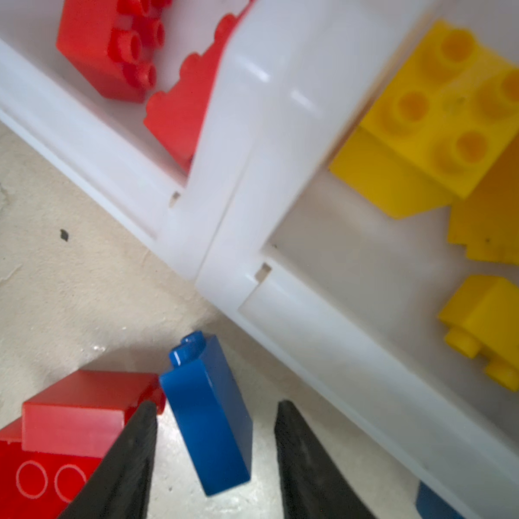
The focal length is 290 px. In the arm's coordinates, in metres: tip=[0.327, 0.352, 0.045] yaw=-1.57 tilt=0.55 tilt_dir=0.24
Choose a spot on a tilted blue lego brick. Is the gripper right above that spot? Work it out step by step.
Tilted blue lego brick: pixel (211, 431)
Going straight down, the gripper lands at: (213, 422)
Offset right in the picture ≈ -0.001 m
Offset up in the picture ≈ -0.003 m
Picture right, in the arm's axes = (cos(yaw), sin(yaw)) = (cos(-1.57), sin(-1.57)) = (0.001, -1.000)
Picture up, in the arm's axes = (-sin(yaw), cos(yaw)) = (1.000, 0.001)
Move = offset right × picture right + offset up × picture up = -0.001 × (0.001, -1.000) + (-0.003) × (1.000, 0.001) = (-0.003, 0.001) m
New position = tip + move = (0.327, 0.352) + (-0.003, 0.001) = (0.324, 0.353) m
Distance to move = √((-0.003)² + 0.001²) = 0.003 m
Lined up (within 0.02 m)? 0.003 < 0.02, so yes
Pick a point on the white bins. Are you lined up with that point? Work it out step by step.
White bins: pixel (261, 112)
Going straight down, the gripper lands at: (213, 422)
Offset right in the picture ≈ 0.015 m
Offset up in the picture ≈ 0.069 m
Picture right, in the arm's axes = (cos(yaw), sin(yaw)) = (cos(-1.57), sin(-1.57)) = (0.001, -1.000)
Picture up, in the arm's axes = (-sin(yaw), cos(yaw)) = (1.000, 0.001)
Move = offset right × picture right + offset up × picture up = 0.015 × (0.001, -1.000) + 0.069 × (1.000, 0.001) = (0.069, -0.015) m
New position = tip + move = (0.327, 0.352) + (0.069, -0.015) = (0.396, 0.337) m
Distance to move = √(0.069² + (-0.015)²) = 0.071 m
Lined up (within 0.02 m)? 0.071 ≥ 0.02, so no
